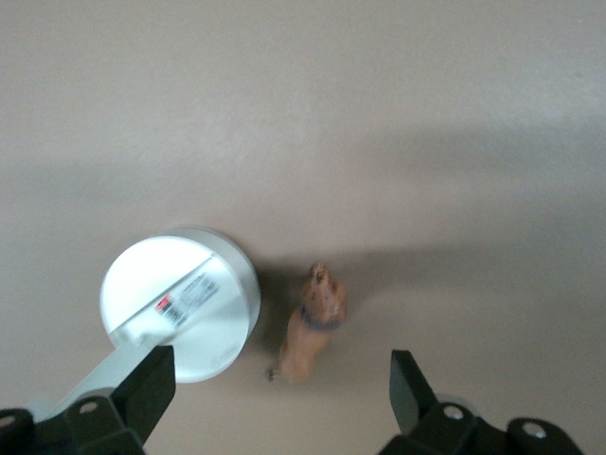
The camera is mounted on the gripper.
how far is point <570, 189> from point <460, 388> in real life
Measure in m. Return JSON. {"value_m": 0.176}
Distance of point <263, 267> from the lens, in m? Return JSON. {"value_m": 0.297}
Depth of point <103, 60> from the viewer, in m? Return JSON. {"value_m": 0.272}
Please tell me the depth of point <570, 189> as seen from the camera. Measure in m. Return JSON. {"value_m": 0.258}
